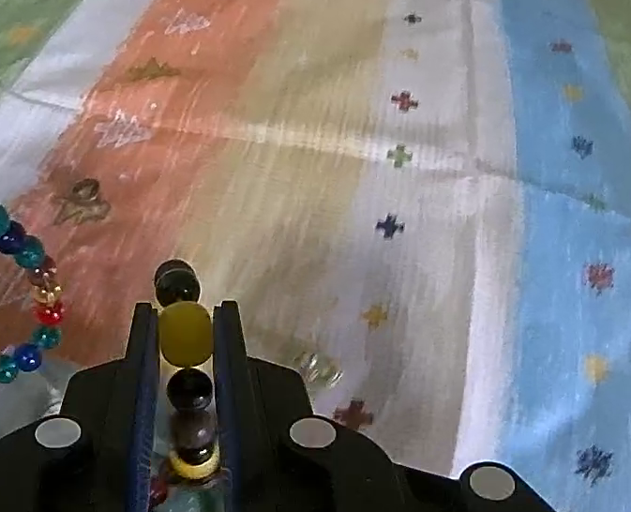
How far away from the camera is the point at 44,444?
0.07 metres

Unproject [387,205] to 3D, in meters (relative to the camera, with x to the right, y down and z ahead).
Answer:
(0.044, -0.030, 0.350)

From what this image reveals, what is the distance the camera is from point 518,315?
0.31 metres

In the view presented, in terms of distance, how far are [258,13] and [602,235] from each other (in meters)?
0.33

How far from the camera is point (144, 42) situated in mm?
431

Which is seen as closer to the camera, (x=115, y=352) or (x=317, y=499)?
(x=317, y=499)

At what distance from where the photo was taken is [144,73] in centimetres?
41.1

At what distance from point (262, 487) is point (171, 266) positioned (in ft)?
0.21

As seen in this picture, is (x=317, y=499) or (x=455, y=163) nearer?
(x=317, y=499)

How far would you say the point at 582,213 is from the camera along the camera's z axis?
0.36 metres

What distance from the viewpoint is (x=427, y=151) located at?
376 mm

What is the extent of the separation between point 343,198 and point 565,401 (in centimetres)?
18.0

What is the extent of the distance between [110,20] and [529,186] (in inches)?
14.35

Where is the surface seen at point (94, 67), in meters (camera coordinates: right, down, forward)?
(-0.171, -0.148, 0.412)

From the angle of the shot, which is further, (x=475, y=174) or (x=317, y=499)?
(x=475, y=174)

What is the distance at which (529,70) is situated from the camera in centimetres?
43.7

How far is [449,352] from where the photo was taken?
0.978 feet
